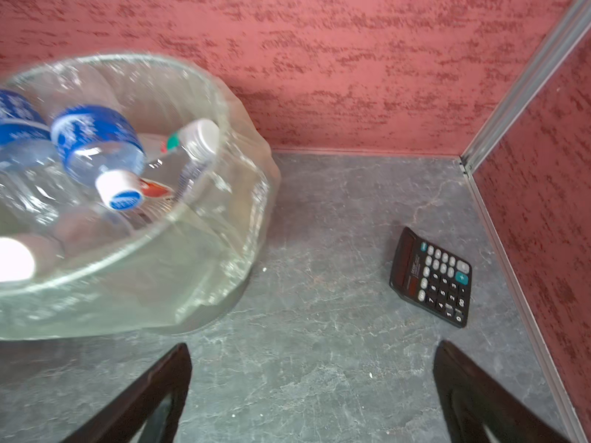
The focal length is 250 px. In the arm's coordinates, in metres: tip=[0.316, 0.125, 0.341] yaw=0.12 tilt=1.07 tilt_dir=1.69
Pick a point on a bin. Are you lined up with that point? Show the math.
Bin: pixel (204, 95)
Spot straight below the gripper: (309, 392)
Error right in the picture ≈ -0.120 m
Error up in the picture ≈ 0.246 m
Picture right, in the arm's axes = (cos(yaw), sin(yaw)) = (cos(0.12), sin(0.12)) = (0.993, 0.120)
Picture up, in the arm's axes = (-sin(yaw), cos(yaw)) = (-0.120, 0.993)
Move = error right * picture right + error up * picture up = -0.120 * (0.993, 0.120) + 0.246 * (-0.120, 0.993) = (-0.149, 0.230) m
New position = tip + move = (0.316, 0.125) + (-0.149, 0.230) = (0.167, 0.355) m
Length of the move = sqrt((-0.149)^2 + 0.230^2) = 0.274 m
Lined up (within 0.02 m)? 0.274 >= 0.02, so no
